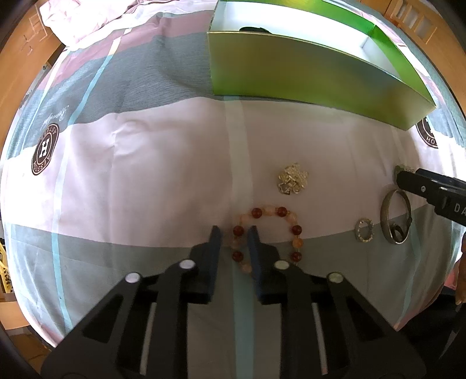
The gold brooch is approximately 21 millimetres in width.
From the lens, the green box is about 118 millimetres away.
The depth of the gold brooch is 125 millimetres.
